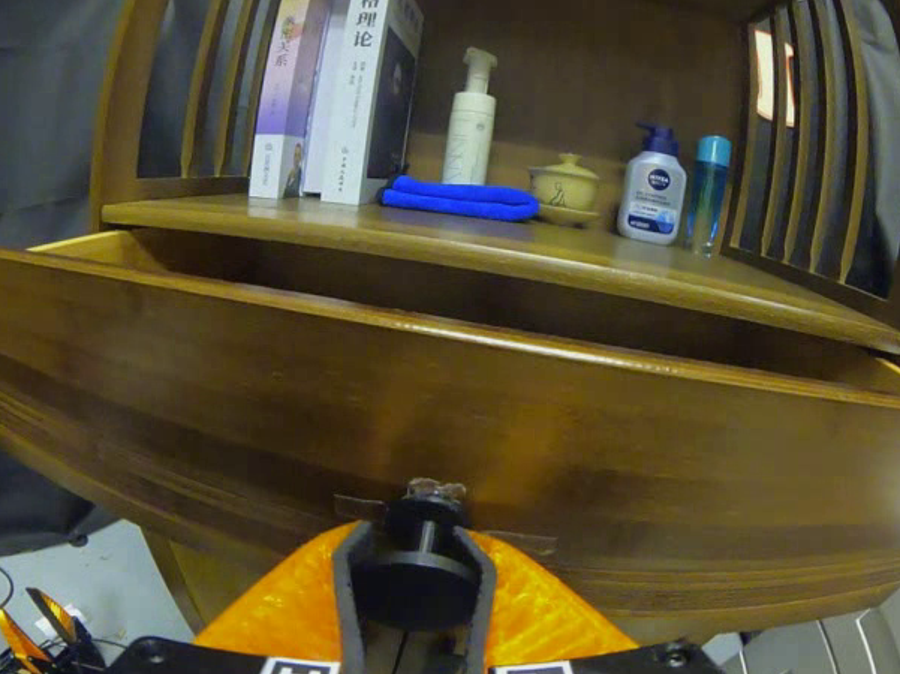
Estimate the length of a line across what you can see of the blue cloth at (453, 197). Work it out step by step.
Actual size ≈ 13.3 cm
Edge pixels: (383, 190), (538, 207)
Size in pixels = √((538 - 383)² + (207 - 190)²) = 156 px
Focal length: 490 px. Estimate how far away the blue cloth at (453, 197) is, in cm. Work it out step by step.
Depth = focal length · actual size / size in pixels = 490 · 13.3 / 156 = 41.8 cm
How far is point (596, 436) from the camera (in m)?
0.12
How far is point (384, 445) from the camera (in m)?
0.14
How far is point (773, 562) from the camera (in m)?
0.13
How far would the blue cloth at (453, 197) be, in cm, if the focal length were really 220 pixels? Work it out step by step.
Depth = focal length · actual size / size in pixels = 220 · 13.3 / 156 = 18.8 cm
